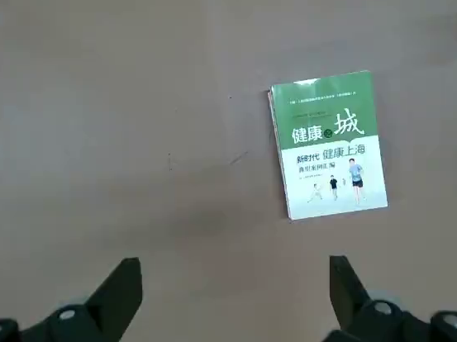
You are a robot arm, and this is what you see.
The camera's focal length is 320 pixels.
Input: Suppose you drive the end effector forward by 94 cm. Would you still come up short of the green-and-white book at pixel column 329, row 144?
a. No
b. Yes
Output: a
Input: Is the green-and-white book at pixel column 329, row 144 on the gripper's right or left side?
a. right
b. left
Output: a
